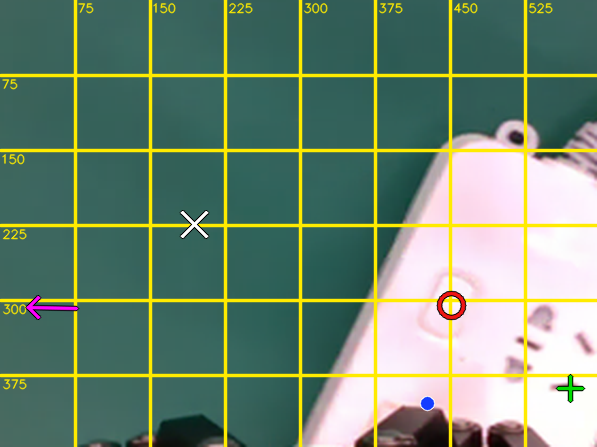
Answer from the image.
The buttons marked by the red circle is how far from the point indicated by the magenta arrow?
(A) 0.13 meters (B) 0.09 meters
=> A
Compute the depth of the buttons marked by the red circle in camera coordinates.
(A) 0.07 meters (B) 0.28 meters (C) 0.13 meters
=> B
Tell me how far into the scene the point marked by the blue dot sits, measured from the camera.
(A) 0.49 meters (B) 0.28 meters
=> B
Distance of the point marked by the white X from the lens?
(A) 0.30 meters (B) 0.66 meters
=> A
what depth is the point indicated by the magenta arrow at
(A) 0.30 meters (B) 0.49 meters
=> A
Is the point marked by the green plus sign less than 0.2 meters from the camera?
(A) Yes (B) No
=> B
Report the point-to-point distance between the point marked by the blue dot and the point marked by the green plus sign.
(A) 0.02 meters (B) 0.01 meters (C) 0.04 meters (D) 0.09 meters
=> C
